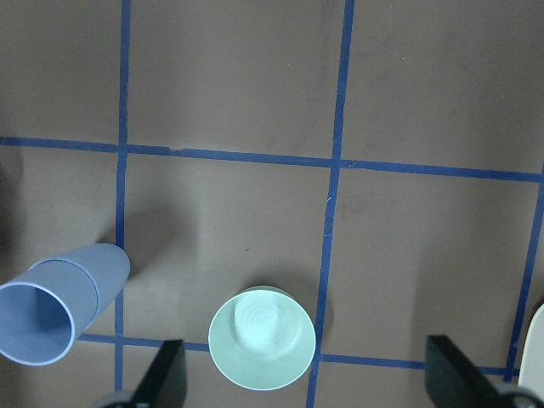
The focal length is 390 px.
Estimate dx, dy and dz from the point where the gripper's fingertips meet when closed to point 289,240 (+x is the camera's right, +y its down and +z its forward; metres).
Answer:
(0.004, -0.014, 0.302)

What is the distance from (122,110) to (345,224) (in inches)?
11.25

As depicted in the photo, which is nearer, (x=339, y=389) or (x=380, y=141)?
(x=380, y=141)

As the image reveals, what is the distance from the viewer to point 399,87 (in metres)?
0.43

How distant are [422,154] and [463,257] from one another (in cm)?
13.1

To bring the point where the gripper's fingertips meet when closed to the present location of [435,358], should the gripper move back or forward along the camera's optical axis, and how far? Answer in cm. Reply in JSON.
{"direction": "back", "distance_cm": 2.3}

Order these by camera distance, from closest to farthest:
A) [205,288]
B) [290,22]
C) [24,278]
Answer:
[24,278], [290,22], [205,288]

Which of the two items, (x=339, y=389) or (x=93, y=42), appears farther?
(x=339, y=389)

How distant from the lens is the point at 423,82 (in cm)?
42.9

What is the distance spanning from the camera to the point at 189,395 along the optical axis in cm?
49.7

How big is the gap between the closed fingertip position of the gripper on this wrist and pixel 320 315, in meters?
0.33

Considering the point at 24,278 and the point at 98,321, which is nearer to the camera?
the point at 24,278

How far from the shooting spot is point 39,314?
0.38 metres

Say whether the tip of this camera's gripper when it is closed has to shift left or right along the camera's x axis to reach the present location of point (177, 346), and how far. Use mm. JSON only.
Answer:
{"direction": "left", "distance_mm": 46}

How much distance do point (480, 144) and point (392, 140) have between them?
98mm

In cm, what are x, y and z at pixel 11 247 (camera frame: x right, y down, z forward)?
(-32.2, 5.6, 47.4)

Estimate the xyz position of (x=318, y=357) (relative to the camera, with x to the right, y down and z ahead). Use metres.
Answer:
(0.051, 0.192, 0.482)

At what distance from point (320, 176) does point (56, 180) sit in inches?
12.10

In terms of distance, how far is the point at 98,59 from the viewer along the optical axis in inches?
17.16

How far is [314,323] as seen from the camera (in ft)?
1.56

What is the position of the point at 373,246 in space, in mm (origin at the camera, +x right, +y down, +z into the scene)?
(113, 53, 460)

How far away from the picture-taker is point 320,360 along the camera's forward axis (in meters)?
0.48

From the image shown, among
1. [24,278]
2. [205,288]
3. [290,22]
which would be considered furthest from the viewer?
[205,288]

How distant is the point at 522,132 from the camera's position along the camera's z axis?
434 mm

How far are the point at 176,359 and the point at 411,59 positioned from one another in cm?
40.1

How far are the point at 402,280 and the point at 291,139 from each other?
0.693 feet

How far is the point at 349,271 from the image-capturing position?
0.47 metres
